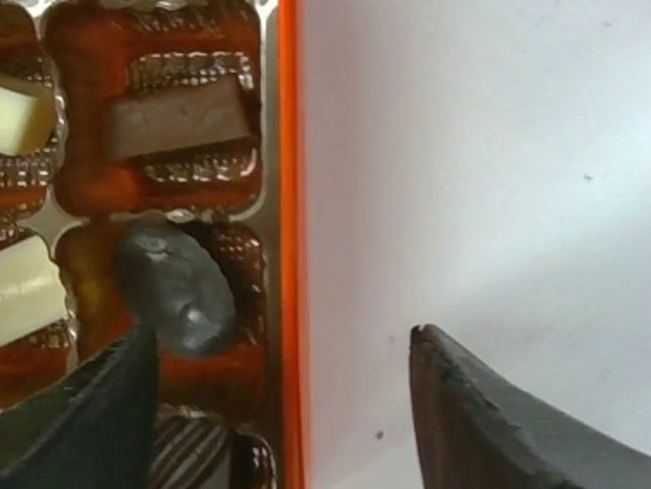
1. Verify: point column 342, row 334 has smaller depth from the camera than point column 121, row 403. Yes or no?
No
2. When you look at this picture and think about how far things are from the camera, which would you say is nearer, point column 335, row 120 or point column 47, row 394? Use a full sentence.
In the comparison between point column 335, row 120 and point column 47, row 394, the closer to the camera is point column 47, row 394.
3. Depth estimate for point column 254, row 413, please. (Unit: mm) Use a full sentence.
From the lens, point column 254, row 413 is about 188 mm away.
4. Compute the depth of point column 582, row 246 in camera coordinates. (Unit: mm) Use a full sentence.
The camera sees point column 582, row 246 at a depth of 198 mm.
